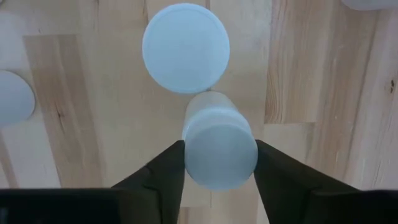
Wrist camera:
For the next grasp on the cap at (193, 158), shift left or shift right? left
